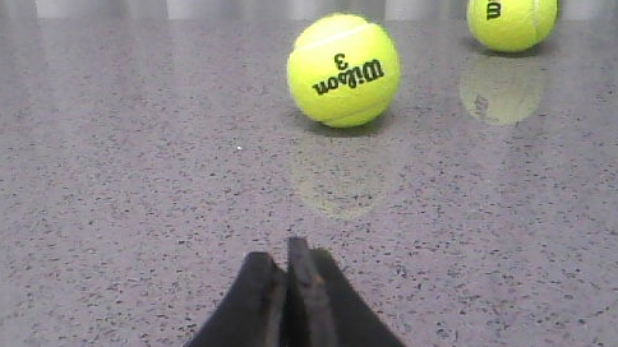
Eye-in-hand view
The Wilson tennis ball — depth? 35.2 cm
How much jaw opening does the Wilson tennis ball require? 6.7 cm
